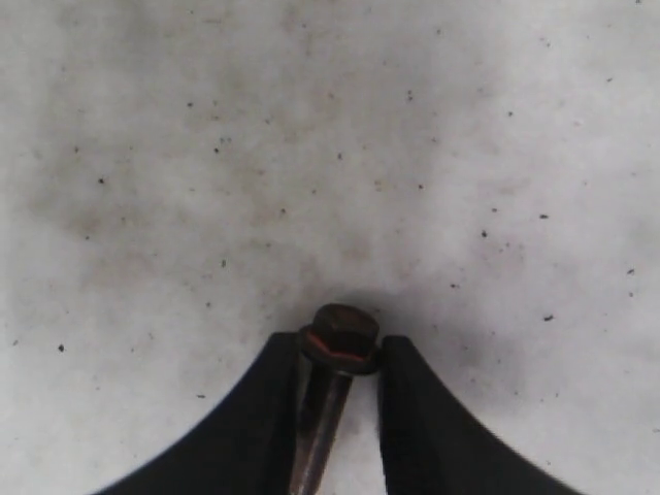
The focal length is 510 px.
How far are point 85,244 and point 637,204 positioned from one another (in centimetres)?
13.5

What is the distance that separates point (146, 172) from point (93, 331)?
0.05 metres

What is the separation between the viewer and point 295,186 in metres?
0.12

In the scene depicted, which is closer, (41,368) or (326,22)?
(326,22)

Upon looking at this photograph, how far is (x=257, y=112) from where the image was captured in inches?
4.79

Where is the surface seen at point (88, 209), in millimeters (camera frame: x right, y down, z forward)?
(-62, -4, 130)

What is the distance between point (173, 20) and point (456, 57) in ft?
0.22

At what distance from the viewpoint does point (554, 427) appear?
129 millimetres

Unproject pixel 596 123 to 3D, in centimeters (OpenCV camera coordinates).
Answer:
(5.9, -2.3, 11.5)

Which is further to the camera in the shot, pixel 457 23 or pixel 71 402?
pixel 71 402

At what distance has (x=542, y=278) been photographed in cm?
12.2

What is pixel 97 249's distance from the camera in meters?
0.13

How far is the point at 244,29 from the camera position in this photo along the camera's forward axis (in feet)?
0.39

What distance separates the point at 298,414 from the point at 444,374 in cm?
4.1

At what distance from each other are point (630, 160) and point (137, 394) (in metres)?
0.14

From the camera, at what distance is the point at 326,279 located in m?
0.13

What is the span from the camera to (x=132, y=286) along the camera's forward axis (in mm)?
133

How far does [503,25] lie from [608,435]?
10.3 centimetres

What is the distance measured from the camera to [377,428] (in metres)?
0.13

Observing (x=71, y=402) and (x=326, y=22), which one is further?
(x=71, y=402)

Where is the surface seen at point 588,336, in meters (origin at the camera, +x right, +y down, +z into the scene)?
(0.062, 0.027, 0.124)
